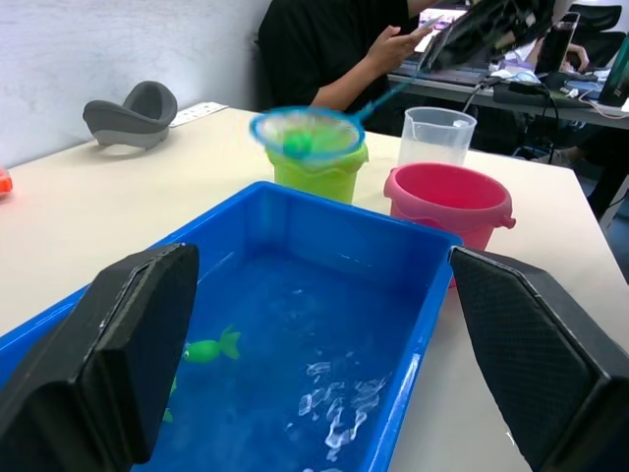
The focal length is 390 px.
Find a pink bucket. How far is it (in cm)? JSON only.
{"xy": [453, 199], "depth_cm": 42.0}
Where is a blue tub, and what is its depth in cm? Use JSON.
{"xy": [330, 287], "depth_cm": 35.8}
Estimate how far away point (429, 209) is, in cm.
32.9
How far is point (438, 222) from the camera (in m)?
0.328
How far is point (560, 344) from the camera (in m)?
0.061
